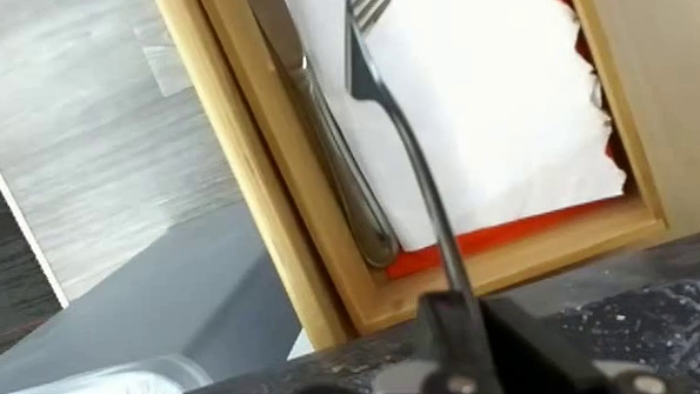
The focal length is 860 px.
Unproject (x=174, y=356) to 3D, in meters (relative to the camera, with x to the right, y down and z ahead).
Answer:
(-0.121, 0.110, 0.584)

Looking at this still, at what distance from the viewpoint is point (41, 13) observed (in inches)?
47.82

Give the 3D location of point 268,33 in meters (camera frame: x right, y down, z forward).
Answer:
(-0.041, -0.082, 0.442)

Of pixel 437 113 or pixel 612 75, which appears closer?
pixel 612 75

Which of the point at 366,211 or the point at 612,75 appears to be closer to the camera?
the point at 612,75

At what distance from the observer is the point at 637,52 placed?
1.376ft

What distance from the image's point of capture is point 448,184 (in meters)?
0.443

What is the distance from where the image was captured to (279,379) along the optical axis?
1.157 feet

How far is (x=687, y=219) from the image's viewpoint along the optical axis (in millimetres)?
438

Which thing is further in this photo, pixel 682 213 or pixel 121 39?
pixel 121 39

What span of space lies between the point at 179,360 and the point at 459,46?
11.65 inches

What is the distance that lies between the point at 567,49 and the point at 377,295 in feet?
0.497

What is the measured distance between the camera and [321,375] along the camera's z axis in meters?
0.341

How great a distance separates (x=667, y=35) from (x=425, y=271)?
0.161 metres

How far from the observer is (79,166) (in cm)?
126.7

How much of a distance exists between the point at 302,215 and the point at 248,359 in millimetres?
269

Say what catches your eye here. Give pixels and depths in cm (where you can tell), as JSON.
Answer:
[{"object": "fork", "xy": [415, 149]}, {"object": "table knife", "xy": [352, 174], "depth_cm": 45.5}]

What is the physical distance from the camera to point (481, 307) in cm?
16.7
